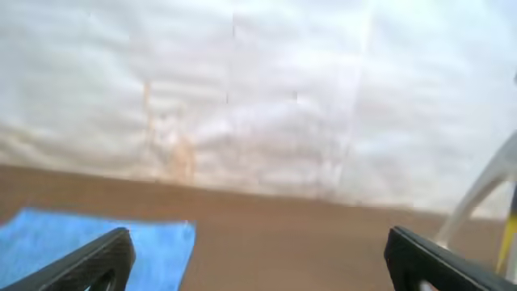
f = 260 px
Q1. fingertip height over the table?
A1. 23.6 centimeters

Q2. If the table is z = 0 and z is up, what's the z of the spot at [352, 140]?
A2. 16.0 centimeters

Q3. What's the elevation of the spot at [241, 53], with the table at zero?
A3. 32.0 centimeters

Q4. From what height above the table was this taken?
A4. 29.8 centimeters

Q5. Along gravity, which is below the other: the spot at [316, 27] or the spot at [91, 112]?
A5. the spot at [91, 112]

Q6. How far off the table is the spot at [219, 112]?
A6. 18.4 centimeters

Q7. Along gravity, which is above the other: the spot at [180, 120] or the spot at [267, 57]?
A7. the spot at [267, 57]

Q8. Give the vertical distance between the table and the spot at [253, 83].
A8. 25.9 centimeters

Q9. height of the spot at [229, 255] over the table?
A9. 0.0 centimeters

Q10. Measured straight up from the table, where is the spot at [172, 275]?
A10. 0.0 centimeters

